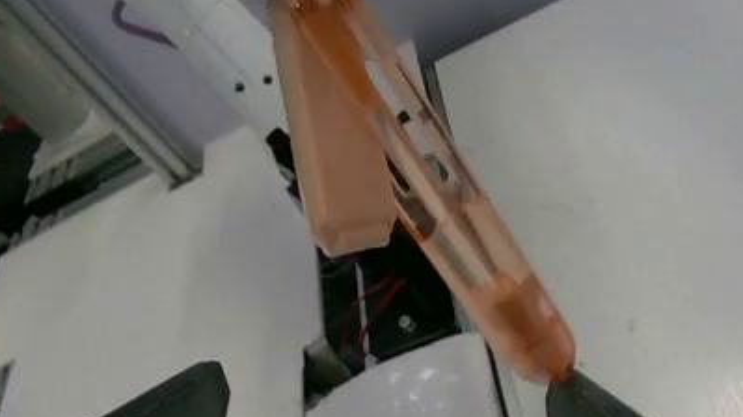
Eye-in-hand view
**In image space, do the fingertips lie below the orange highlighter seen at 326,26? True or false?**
true

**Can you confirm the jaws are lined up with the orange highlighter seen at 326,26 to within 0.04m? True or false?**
false

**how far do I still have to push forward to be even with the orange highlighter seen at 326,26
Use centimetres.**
2.2

